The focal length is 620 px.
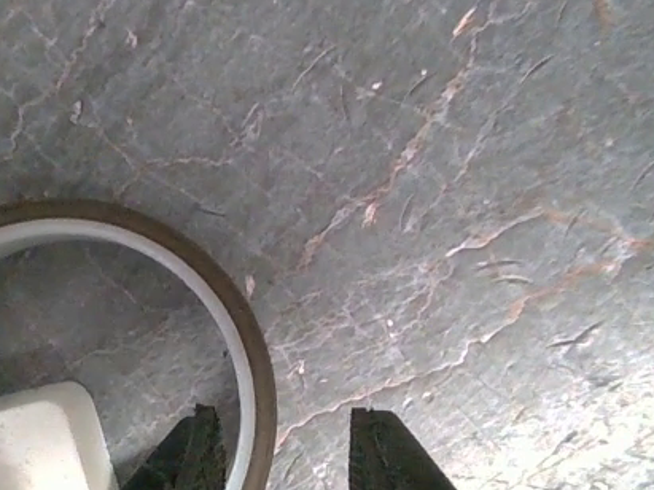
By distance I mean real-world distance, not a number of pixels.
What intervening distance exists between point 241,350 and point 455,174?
0.06 metres

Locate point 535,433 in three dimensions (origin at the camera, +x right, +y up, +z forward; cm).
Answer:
(5.0, -4.5, 15.1)

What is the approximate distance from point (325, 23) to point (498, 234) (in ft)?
0.21

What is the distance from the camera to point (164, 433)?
0.15m

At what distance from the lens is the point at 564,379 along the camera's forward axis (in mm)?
150

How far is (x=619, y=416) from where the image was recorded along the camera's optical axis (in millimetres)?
151

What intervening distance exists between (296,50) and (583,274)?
0.279 feet

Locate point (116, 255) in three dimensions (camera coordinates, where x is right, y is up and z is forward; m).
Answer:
(-0.051, -0.003, 0.148)

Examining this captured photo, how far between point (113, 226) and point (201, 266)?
0.02 metres

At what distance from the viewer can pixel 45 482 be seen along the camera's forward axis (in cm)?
13.6

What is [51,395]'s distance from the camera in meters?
0.14

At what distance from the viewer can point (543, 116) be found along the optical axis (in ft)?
0.48

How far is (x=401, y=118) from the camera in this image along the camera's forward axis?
0.15 metres

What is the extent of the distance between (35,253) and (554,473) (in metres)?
0.14

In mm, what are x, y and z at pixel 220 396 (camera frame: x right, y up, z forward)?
(-26, -37, 150)

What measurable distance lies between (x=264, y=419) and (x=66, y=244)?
64mm

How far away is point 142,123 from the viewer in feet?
0.48

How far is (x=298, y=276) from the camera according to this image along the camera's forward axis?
0.486ft
